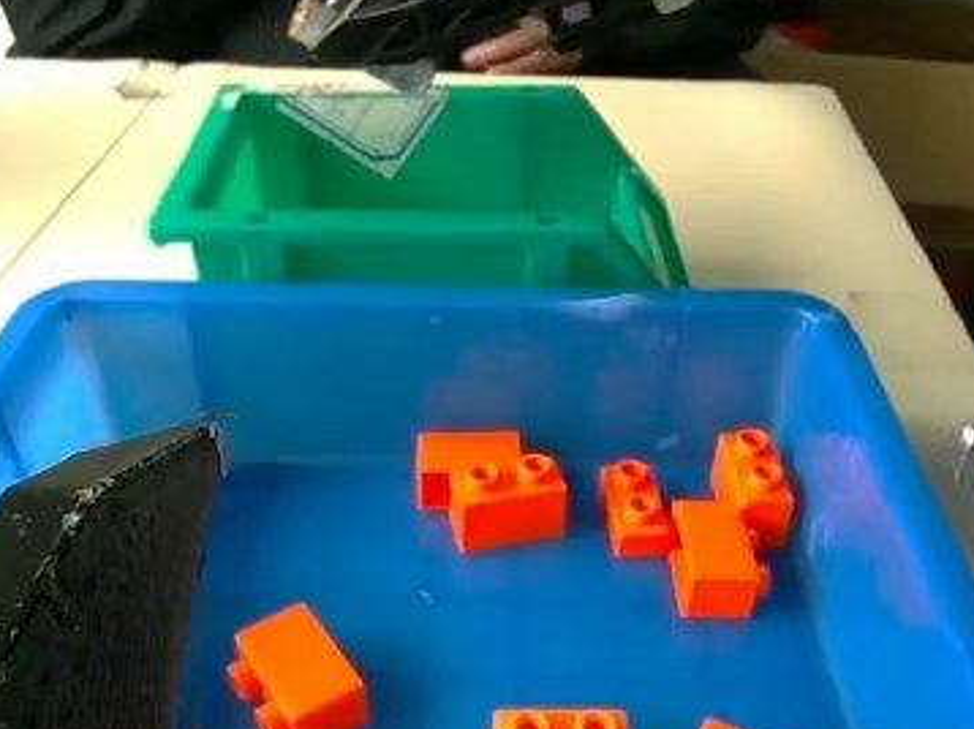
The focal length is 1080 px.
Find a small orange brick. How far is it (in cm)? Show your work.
Pixel: (306, 689)
Endpoints: (257, 706), (341, 655)
Span in pixels = √((341 - 257)² + (706 - 655)²) = 98 px
Physical span ≈ 2.3 cm
Distance from the camera = focal length · physical span / span in pixels = 1080 · 2.3 / 98 = 25.3 cm
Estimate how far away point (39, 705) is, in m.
0.064
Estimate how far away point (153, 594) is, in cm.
8.1
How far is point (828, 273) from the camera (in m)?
0.464
